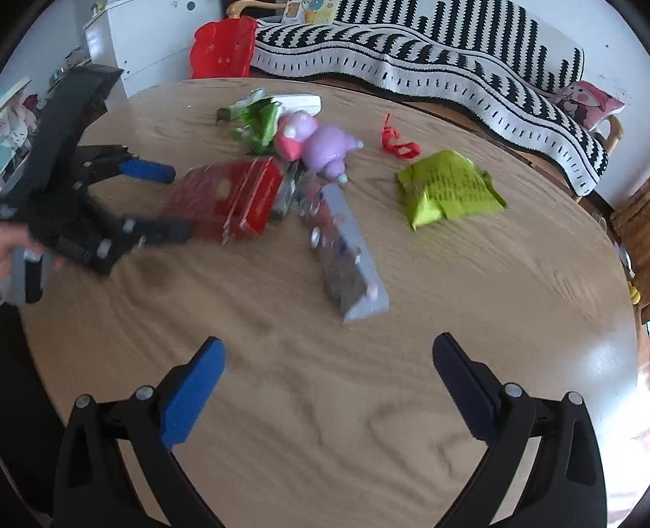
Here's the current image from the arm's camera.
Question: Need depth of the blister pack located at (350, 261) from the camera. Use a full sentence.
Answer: Judging by eye, the blister pack located at (350, 261) is 143 mm from the camera.

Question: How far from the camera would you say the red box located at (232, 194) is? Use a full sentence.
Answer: The red box located at (232, 194) is at a depth of 160 mm.

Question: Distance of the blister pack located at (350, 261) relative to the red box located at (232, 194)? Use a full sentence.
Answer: The distance of the red box located at (232, 194) from the blister pack located at (350, 261) is about 90 mm.

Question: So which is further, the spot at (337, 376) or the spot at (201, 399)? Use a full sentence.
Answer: Checking the spot at (337, 376) against the spot at (201, 399), the farther from the camera turns out to be the spot at (337, 376).

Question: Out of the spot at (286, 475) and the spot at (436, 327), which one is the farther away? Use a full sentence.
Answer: Of the spot at (286, 475) and the spot at (436, 327), the one sitting further away is the spot at (436, 327).

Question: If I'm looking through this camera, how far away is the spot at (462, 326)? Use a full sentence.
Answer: Relative to the camera, the spot at (462, 326) sits at a depth of 157 mm.

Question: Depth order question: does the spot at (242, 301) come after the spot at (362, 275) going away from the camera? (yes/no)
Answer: yes

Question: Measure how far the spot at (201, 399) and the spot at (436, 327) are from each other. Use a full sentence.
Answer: The spot at (436, 327) lies at a distance from the spot at (201, 399) of about 144 mm.

